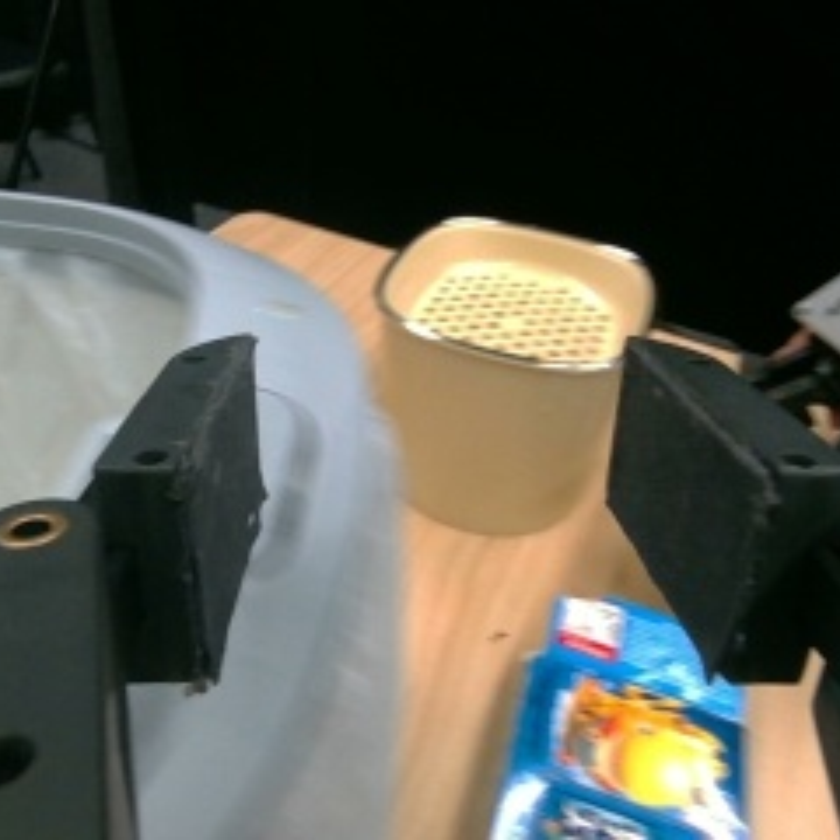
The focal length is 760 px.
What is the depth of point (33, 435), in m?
0.216
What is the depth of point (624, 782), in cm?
29.6
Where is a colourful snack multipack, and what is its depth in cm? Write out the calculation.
Location: (621, 736)
Edge pixels: (519, 719), (743, 719)
Apparent size = 743 − 519 = 224 px
Actual size ≈ 9.6 cm
Depth = focal length × actual size ÷ apparent size = 760 × 9.6 ÷ 224 = 32.6 cm
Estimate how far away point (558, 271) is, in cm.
46.9
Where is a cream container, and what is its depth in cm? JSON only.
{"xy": [512, 397], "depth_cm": 37.7}
